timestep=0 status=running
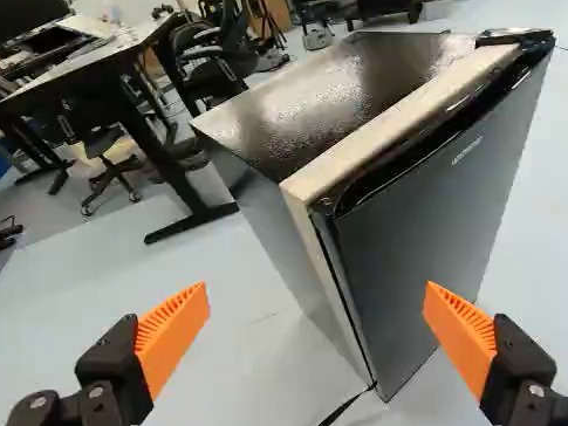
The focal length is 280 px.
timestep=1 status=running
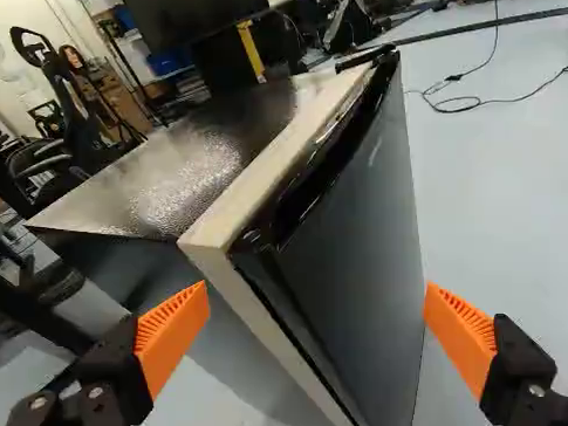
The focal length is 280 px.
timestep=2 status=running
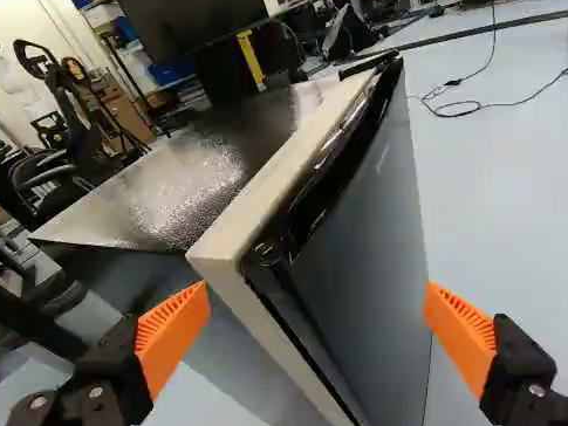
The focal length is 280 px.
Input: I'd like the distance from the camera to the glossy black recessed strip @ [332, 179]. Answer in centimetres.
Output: 25.5
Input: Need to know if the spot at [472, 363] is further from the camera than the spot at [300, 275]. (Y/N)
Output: N
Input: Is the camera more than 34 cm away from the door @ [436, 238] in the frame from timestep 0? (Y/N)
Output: Y
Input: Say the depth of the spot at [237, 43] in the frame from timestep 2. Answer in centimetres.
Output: 371.8
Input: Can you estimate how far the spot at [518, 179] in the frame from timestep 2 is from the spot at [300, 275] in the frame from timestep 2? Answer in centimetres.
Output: 155.6
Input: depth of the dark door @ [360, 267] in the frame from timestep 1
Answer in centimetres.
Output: 32.5
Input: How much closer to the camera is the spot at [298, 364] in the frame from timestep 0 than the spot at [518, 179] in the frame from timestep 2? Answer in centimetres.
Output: 34.5
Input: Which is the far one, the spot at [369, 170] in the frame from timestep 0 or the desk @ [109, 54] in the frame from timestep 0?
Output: desk @ [109, 54] in the frame from timestep 0
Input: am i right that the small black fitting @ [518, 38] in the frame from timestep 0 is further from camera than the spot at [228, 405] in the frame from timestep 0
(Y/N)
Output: N
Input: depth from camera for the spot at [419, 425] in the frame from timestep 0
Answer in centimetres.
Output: 67.3
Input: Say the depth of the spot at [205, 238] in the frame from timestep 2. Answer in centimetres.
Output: 22.3
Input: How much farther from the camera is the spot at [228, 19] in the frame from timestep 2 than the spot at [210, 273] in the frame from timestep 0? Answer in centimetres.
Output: 178.8
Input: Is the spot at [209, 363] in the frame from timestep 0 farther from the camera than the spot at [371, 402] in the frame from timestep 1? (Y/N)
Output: Y
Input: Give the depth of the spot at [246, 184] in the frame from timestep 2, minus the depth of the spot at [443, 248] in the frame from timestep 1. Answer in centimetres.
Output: -77.7
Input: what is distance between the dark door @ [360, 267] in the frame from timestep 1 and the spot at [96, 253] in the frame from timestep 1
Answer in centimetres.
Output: 29.8
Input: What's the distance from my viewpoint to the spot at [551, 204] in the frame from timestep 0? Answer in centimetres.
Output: 103.6
